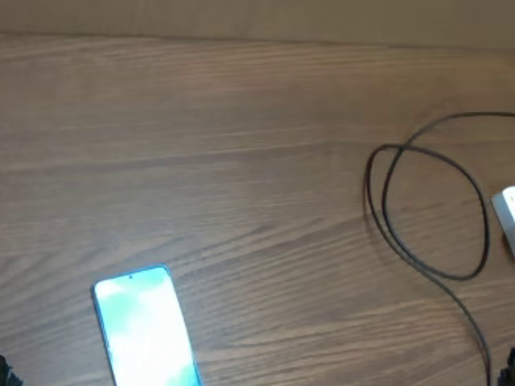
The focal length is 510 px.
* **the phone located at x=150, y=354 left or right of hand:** left
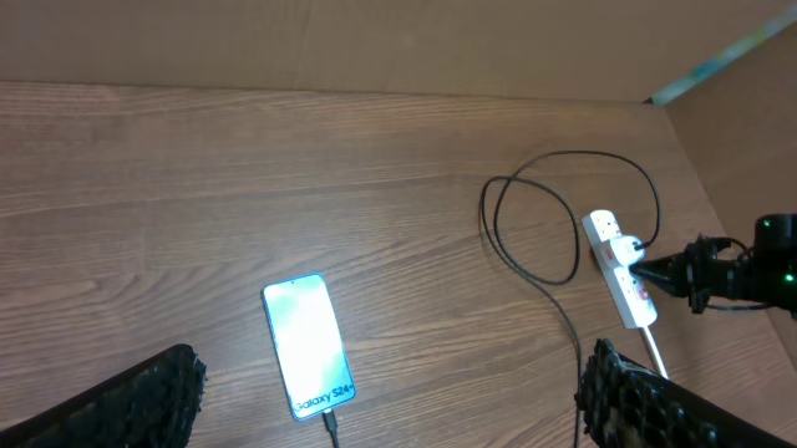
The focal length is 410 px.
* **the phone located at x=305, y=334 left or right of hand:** left
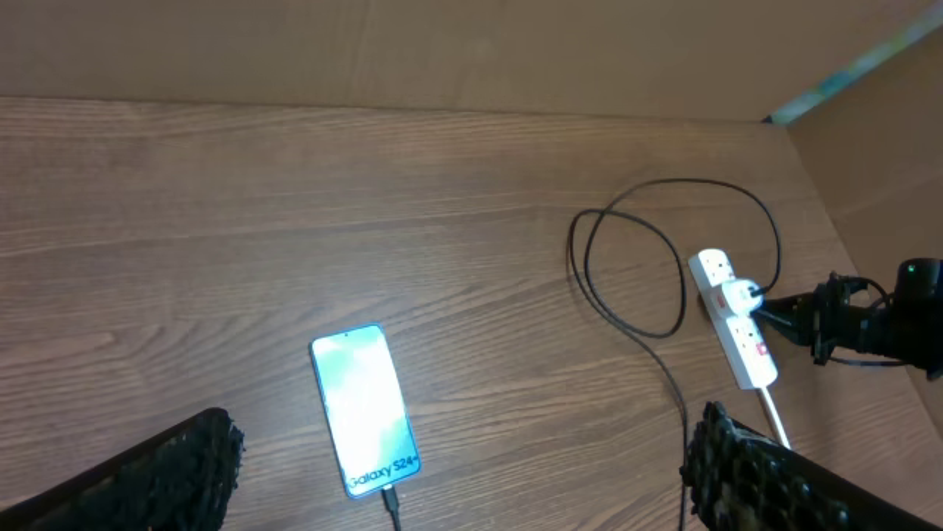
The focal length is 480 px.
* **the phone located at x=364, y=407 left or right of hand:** left
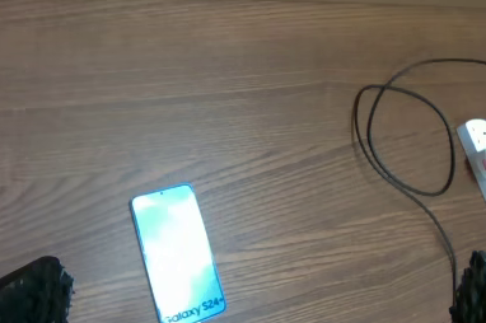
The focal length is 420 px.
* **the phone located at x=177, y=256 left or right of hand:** left
